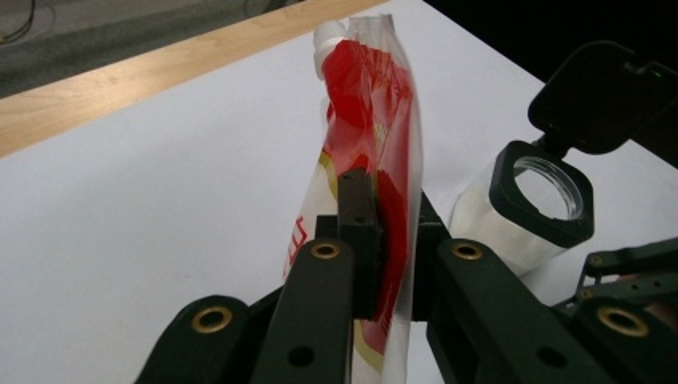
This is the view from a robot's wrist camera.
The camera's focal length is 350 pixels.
The spot at pixel (299, 208) and the spot at pixel (565, 69): distance?
Options: 436 millimeters | 221 millimeters
=> 221 millimeters
Which one is closer to the lens, the spot at pixel (48, 352) or the spot at pixel (565, 69), in this image?
Options: the spot at pixel (565, 69) | the spot at pixel (48, 352)
=> the spot at pixel (48, 352)
Is the camera more than 450 millimeters away from the spot at pixel (299, 208)?
Options: Yes | No
=> No
Depth of the spot at pixel (55, 84) from the viewer?
Options: 448 millimeters | 227 millimeters | 319 millimeters
=> 319 millimeters
What's the depth of the spot at pixel (27, 100) in this frame?
Options: 1215 millimeters | 482 millimeters | 303 millimeters | 765 millimeters
=> 303 millimeters
how far the spot at pixel (242, 148) from the spot at pixel (26, 95)
Options: 793 millimeters | 395 millimeters | 197 millimeters | 1589 millimeters
=> 197 millimeters
What depth does the camera see the spot at pixel (242, 148) at?
Options: 97 millimeters | 172 millimeters | 54 millimeters | 307 millimeters
=> 307 millimeters
